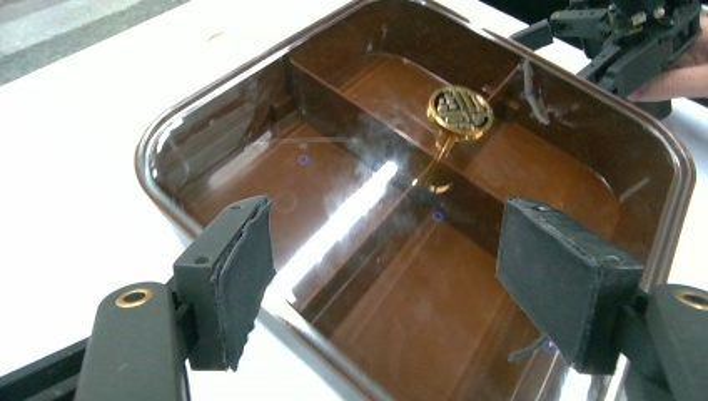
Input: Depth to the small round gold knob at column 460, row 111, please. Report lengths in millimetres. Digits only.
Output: 180
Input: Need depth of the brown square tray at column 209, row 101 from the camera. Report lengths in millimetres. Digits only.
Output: 214
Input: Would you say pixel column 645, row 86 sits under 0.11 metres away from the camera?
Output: No.
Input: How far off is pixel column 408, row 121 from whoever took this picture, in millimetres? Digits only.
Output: 291
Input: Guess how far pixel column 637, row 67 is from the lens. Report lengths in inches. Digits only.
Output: 9.9
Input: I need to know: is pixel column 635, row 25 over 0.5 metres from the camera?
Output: No.
